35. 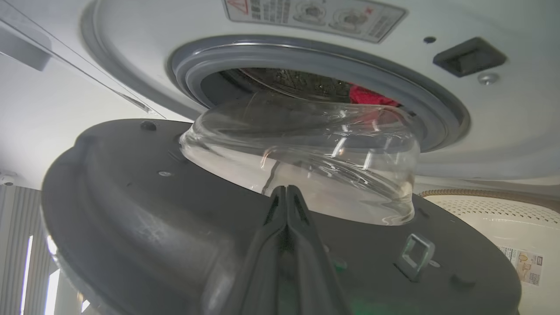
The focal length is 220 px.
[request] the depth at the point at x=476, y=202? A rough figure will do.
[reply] Roughly 41 centimetres.
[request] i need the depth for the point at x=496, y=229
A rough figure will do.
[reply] The camera is 41 centimetres from the point at x=496, y=229.
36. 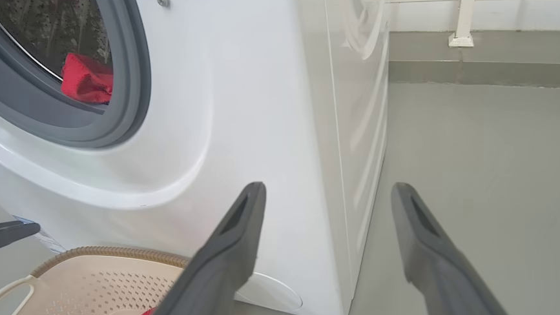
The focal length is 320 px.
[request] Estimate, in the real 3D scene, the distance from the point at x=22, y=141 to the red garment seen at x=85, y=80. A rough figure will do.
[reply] Best guess: 11 centimetres.
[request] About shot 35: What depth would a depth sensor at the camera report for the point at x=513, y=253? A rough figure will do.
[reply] About 37 centimetres from the camera.
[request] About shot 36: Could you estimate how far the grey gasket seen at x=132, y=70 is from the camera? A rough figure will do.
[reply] About 26 centimetres.
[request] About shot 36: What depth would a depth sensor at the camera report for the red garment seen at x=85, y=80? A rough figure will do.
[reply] About 39 centimetres from the camera.
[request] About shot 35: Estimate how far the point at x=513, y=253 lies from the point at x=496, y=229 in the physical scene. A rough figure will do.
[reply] It comes to 5 centimetres.
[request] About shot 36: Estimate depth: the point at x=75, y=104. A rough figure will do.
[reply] The depth is 40 centimetres.
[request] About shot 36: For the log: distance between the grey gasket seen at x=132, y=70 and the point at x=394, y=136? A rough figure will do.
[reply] About 59 centimetres apart.
